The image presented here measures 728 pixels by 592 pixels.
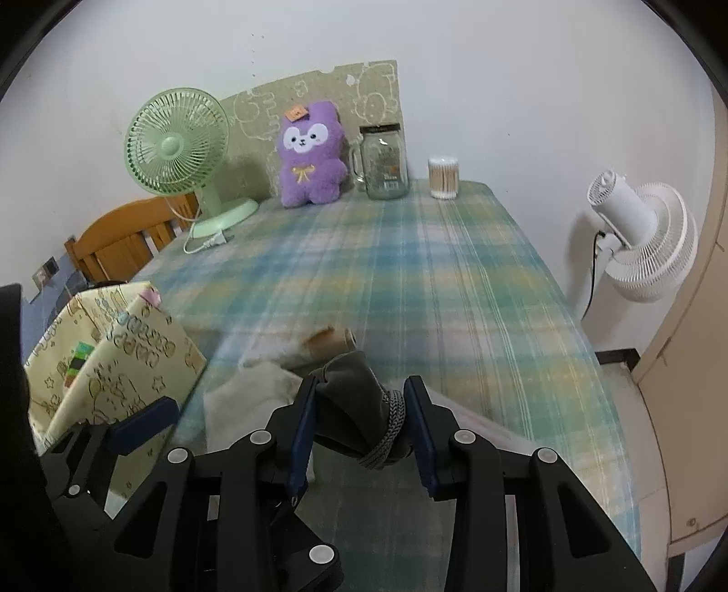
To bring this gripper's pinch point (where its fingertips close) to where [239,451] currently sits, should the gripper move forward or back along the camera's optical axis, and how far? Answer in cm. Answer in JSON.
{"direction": "back", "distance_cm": 6.0}

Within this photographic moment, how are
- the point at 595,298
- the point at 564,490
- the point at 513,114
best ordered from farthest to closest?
the point at 595,298, the point at 513,114, the point at 564,490

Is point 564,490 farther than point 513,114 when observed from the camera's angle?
No

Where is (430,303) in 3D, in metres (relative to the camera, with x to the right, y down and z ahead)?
(0.064, -0.009, 0.257)

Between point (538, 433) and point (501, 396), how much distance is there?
0.129 ft

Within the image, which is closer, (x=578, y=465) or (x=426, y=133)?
(x=578, y=465)

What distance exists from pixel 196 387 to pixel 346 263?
0.708ft

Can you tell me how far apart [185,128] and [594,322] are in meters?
1.266

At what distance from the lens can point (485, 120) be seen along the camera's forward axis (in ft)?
1.437

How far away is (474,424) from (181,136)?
0.568m

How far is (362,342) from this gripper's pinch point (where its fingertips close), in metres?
0.105

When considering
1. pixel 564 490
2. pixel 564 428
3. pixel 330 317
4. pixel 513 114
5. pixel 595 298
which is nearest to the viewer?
pixel 564 490

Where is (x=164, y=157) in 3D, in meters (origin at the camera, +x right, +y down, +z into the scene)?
(-0.349, -0.277, 0.347)

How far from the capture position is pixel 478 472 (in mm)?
60

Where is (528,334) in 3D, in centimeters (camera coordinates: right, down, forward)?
(14.2, 1.8, 21.0)

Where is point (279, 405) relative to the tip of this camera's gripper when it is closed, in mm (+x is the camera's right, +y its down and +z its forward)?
(-54, 23, 38)

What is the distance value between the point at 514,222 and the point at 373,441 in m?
0.395

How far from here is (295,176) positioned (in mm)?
480

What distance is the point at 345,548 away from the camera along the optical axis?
0.116m

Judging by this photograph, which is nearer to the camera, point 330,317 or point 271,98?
point 330,317

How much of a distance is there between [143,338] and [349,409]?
0.168 metres

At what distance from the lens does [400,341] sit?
0.228 meters

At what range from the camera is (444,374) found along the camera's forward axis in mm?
197

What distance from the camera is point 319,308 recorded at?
27.4cm

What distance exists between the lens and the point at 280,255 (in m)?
0.374

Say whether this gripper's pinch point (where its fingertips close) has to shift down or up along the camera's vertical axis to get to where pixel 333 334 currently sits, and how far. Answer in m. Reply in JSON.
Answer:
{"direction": "up", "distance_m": 0.021}

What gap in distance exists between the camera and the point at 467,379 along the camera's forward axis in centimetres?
19.1
